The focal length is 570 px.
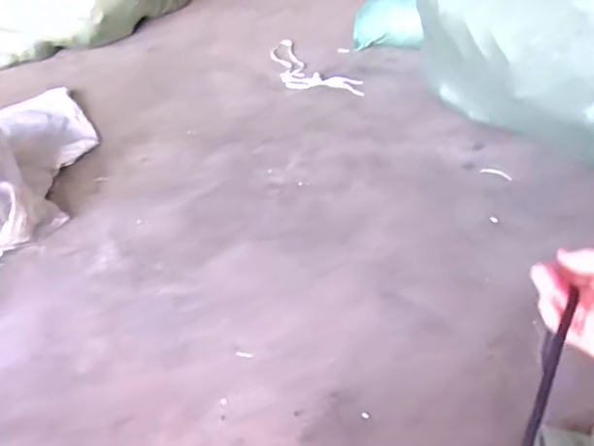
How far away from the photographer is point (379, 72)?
1.546 metres

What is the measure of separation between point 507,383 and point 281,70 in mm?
1187

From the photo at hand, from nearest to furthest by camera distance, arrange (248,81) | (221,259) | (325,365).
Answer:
(325,365) < (221,259) < (248,81)

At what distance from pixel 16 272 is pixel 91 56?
3.346 ft

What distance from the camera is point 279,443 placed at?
32.48 inches

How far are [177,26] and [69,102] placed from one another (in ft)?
1.855

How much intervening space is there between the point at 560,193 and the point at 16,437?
1.162 meters

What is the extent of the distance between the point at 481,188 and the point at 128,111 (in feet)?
3.312

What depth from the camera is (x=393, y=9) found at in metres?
1.694

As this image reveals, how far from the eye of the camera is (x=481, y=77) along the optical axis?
1.189 meters

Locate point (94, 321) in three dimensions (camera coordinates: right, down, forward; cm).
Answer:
(-36.5, 17.8, 102.0)

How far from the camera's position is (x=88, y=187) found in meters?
1.342

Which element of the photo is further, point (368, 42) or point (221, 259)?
point (368, 42)

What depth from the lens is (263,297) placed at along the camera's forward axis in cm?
100.8

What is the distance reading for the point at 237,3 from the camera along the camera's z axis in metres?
2.110

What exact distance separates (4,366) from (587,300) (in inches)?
36.00

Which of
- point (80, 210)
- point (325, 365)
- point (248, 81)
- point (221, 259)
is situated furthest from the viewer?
point (248, 81)

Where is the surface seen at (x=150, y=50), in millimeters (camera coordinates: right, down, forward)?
(-496, -585, 1920)

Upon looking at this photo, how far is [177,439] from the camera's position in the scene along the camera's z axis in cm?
83.3

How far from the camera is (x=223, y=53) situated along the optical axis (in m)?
1.847

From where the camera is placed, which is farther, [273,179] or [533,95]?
[273,179]

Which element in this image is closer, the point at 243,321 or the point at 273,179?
the point at 243,321

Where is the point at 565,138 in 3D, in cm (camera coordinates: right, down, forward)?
(54.6, -17.3, 115.0)
